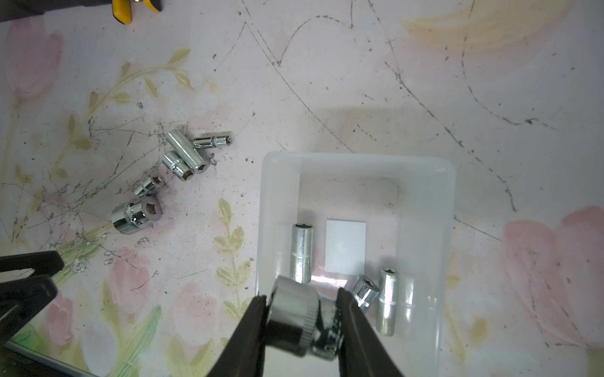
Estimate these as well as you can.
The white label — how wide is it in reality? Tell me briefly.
36 millimetres, roughly.

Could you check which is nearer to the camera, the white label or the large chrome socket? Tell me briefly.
That would be the large chrome socket.

